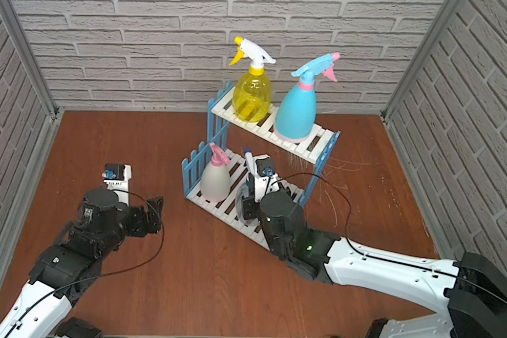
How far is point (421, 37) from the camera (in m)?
1.040
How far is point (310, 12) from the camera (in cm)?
98.7
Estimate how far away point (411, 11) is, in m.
0.981
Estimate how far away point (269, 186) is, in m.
0.670
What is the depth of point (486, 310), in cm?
42.7
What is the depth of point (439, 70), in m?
1.017
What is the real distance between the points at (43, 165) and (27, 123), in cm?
14.3
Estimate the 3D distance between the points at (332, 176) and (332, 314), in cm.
39.9
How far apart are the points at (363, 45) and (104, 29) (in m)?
0.772
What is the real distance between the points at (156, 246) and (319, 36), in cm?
75.7
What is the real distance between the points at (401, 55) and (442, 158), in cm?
33.3
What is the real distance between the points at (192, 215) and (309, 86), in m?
0.480
